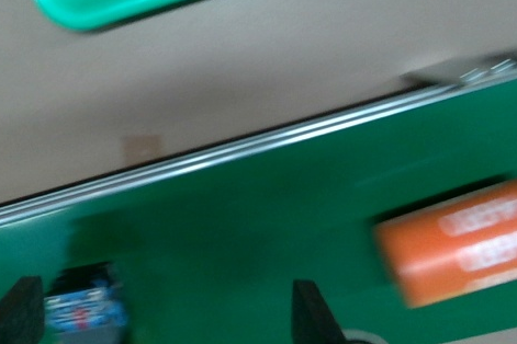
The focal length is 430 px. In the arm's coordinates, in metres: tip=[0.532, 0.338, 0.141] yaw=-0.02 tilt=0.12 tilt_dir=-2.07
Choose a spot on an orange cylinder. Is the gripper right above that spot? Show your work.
Orange cylinder: at (465, 242)
Where the gripper would land: (186, 212)
Offset right in the picture ≈ 0.141 m
Offset up in the picture ≈ -0.006 m
Picture right, in the arm's axes = (cos(yaw), sin(yaw)) = (cos(-0.02), sin(-0.02)) = (1.000, -0.020)
Picture up, in the arm's axes = (-sin(yaw), cos(yaw)) = (0.020, 1.000)
Move = offset right · picture right + offset up · picture up = 0.141 · (1.000, -0.020) + (-0.006) · (0.020, 1.000) = (0.141, -0.009) m
Goal = tip + move = (0.532, 0.338) + (0.141, -0.009) = (0.673, 0.329) m
Length of the move = √(0.141² + (-0.009)²) = 0.141 m
Lined up (within 0.02 m)? 0.141 ≥ 0.02, so no
